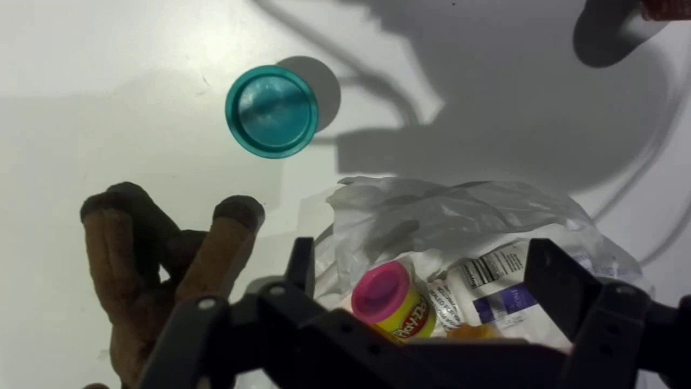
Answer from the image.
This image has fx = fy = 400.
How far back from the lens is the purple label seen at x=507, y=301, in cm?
The depth is 28.4 cm.
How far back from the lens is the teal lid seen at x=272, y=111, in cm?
The depth is 22.1 cm.
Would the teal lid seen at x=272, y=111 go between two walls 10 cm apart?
yes
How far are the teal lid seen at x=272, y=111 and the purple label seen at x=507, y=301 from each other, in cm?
Roughly 20.9 cm in a straight line.
